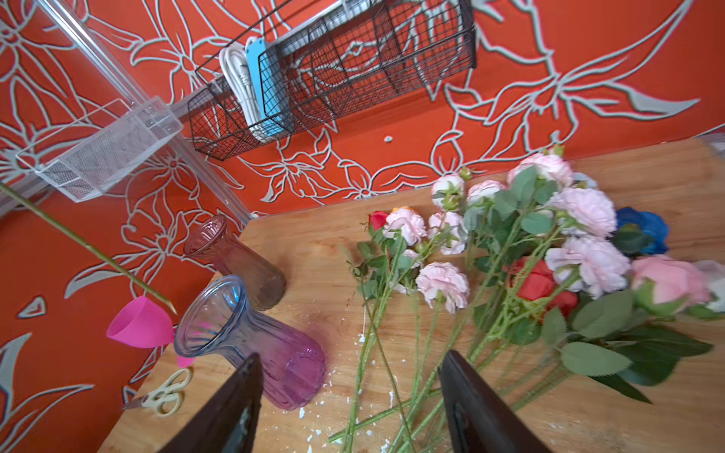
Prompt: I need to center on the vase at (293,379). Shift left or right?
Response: Left.

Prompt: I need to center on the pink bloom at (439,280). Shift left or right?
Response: Right.

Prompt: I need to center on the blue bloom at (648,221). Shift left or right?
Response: Right.

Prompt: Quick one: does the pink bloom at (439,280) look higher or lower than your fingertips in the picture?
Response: Higher.

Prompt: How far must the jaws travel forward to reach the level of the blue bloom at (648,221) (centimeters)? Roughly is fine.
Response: 22 cm.

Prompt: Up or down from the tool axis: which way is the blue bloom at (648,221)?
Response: Down.

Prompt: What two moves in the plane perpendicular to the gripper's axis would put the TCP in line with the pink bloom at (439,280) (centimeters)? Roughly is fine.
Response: Right: 13 cm / down: 16 cm.

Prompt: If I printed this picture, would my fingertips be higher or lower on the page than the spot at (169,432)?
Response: Higher.

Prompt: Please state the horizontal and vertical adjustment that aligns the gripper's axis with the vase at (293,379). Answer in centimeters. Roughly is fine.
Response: Left: 9 cm / down: 28 cm.

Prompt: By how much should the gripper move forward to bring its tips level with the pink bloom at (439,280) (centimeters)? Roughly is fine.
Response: 24 cm.

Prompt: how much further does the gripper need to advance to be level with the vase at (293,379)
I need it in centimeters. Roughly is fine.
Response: 18 cm.

